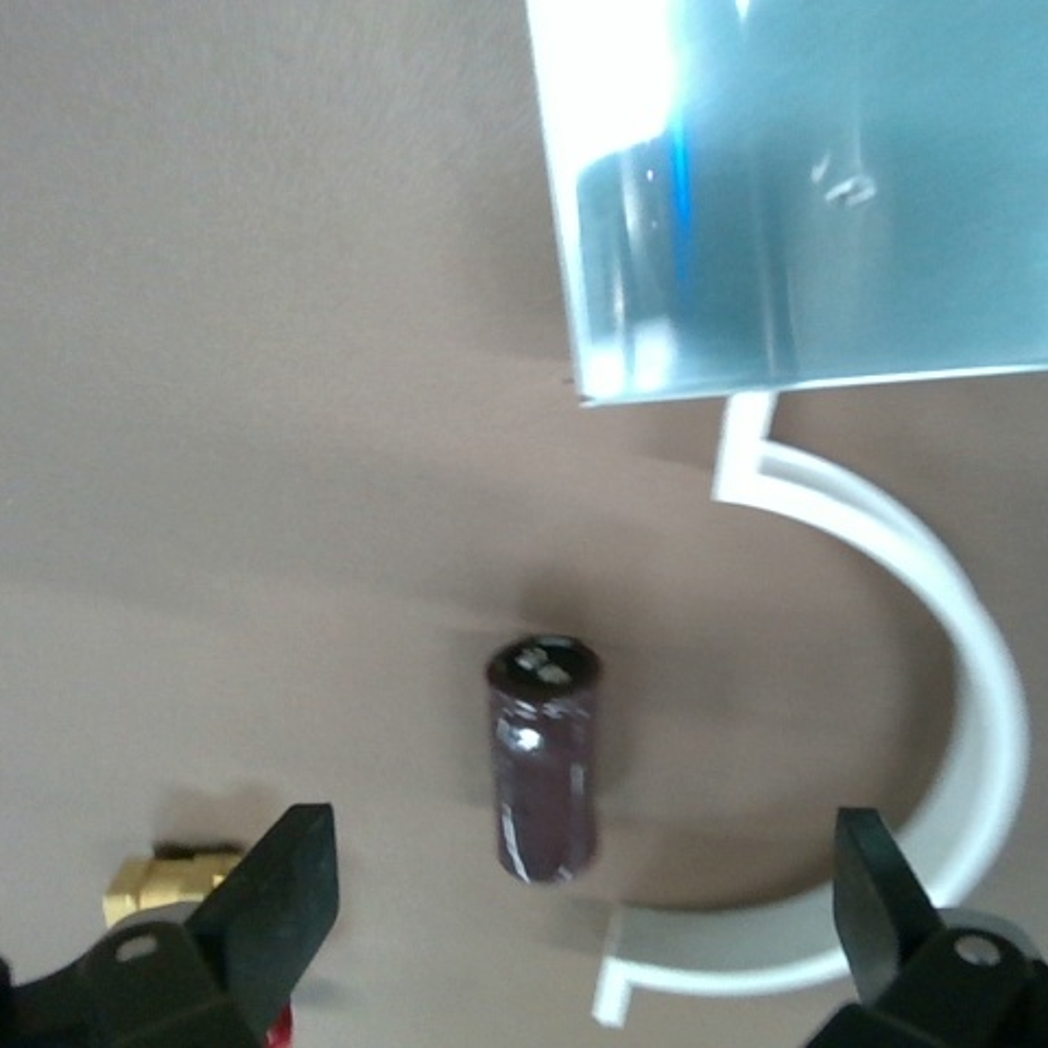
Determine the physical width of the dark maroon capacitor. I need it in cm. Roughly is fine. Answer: Approximately 3 centimeters
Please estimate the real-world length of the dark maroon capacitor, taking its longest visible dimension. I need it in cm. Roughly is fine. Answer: Approximately 7 centimeters
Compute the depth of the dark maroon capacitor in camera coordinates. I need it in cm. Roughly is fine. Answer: Approximately 22 centimeters
